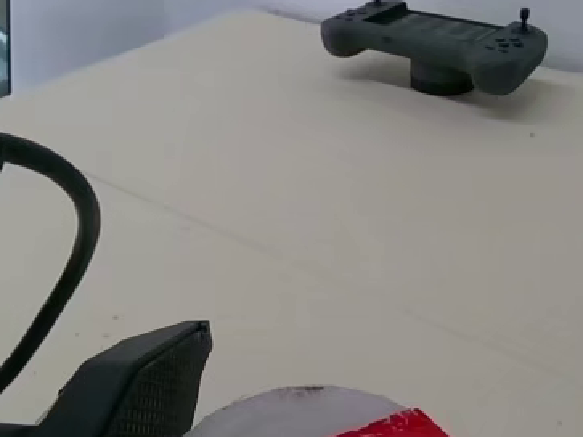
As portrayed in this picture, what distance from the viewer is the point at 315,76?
2.166ft

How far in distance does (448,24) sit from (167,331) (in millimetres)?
568

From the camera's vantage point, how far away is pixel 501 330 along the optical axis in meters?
0.321

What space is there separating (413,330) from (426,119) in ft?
0.891

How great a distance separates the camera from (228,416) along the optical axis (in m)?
0.071

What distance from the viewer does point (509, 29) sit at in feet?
1.812

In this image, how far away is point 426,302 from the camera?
347 millimetres

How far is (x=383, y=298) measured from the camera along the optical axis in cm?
35.5

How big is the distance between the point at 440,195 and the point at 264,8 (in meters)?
0.506

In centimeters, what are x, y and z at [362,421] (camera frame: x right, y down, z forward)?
(0.9, 2.5, 7.5)

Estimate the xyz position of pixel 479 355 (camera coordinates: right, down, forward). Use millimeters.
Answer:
(95, 69, 307)

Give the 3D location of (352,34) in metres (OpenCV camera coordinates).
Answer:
(0.059, -0.173, 0.613)

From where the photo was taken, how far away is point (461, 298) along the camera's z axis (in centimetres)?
34.7

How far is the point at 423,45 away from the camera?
0.569 metres

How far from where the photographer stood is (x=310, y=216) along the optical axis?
1.432 feet

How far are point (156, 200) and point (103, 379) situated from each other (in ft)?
1.356
